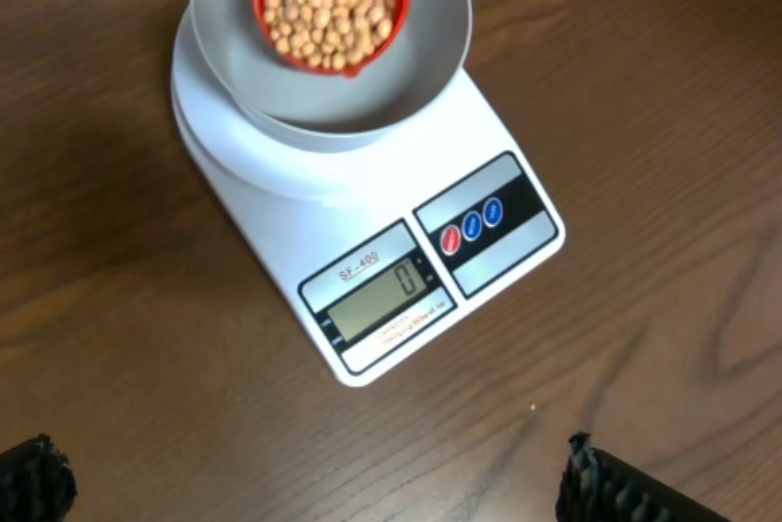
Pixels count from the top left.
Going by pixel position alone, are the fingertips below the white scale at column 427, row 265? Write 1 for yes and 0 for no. 1
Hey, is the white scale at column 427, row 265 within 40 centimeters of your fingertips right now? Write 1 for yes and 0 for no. 1
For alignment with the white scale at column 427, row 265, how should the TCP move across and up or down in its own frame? 5.7 centimeters right, then 3.7 centimeters down
